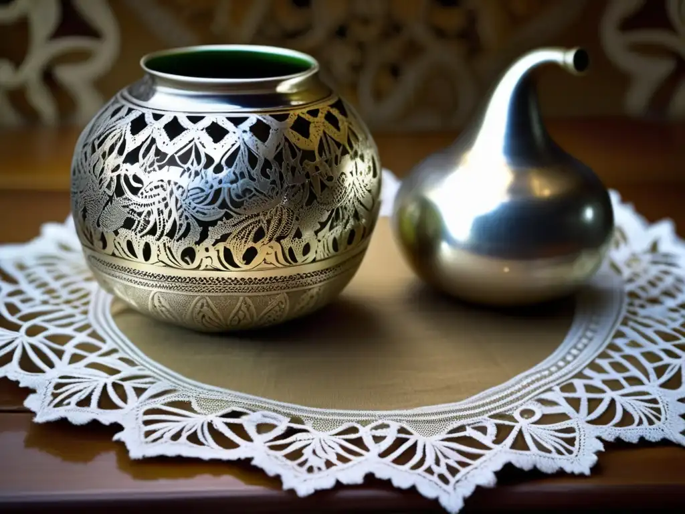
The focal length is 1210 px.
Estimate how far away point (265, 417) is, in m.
0.447
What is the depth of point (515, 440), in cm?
44.1
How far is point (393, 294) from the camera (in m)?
0.546
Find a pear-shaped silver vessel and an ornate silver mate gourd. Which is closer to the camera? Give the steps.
Pear-shaped silver vessel: at (506, 202), depth ≈ 50.0 cm
Ornate silver mate gourd: at (225, 188), depth ≈ 45.3 cm
Compare the depths: 45.3 < 50.0
Closer to the camera: ornate silver mate gourd
